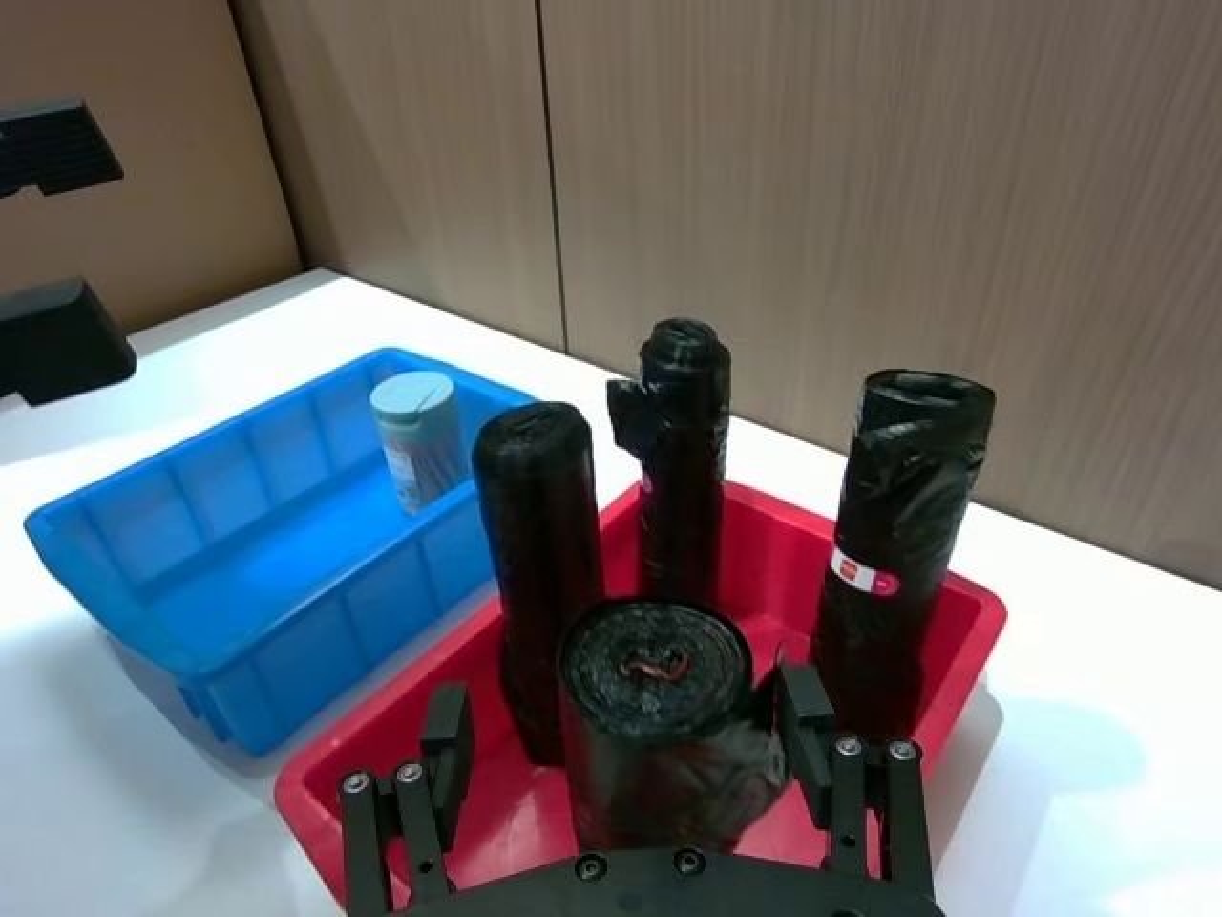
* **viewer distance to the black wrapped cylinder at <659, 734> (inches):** 6.2
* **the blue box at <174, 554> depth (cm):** 43.7
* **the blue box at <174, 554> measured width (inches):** 9.6
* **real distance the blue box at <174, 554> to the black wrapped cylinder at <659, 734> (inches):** 15.1
